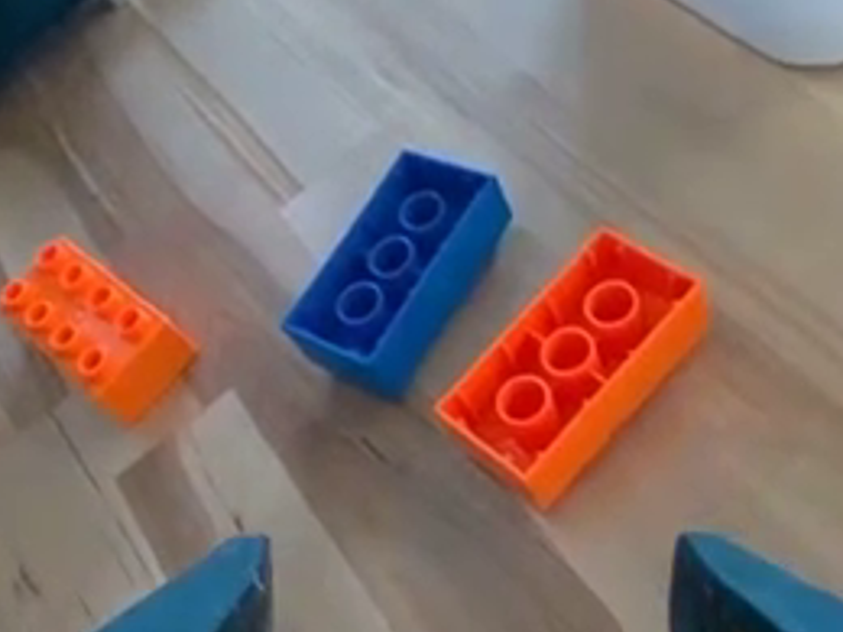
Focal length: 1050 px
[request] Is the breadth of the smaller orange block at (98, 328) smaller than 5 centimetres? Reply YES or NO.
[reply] YES.
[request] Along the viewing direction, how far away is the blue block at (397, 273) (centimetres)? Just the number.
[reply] 28.5
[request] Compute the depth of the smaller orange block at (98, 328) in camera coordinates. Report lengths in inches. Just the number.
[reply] 12.5
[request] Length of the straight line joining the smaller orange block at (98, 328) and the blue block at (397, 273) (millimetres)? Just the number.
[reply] 97
